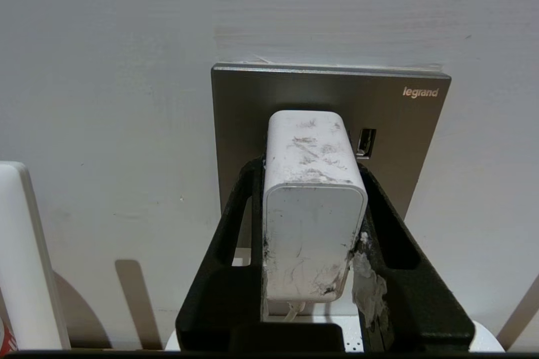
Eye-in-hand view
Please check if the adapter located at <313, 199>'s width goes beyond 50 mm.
no

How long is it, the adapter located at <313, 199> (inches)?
about 2.8 in

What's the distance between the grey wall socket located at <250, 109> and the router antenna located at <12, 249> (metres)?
about 0.087 m

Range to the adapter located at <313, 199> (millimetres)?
about 96 mm

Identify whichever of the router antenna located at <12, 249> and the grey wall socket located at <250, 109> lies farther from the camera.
the grey wall socket

